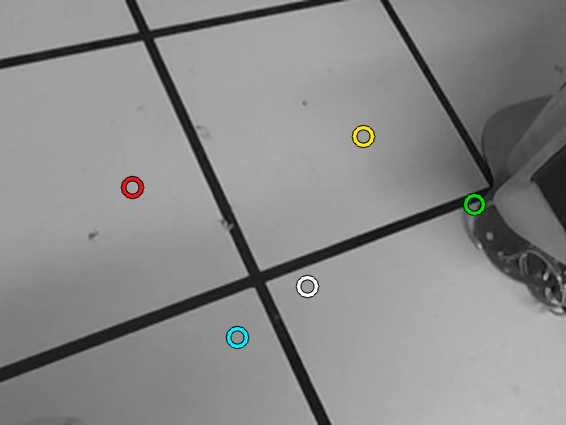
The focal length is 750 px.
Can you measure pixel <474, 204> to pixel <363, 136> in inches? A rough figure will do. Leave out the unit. 2
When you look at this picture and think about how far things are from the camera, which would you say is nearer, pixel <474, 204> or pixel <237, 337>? pixel <237, 337>
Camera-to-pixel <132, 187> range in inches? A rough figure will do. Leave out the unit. 10
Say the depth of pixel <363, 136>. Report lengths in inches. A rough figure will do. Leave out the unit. 11
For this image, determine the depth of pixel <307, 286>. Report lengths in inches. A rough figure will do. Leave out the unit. 10
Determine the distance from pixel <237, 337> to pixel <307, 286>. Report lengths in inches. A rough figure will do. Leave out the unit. 1
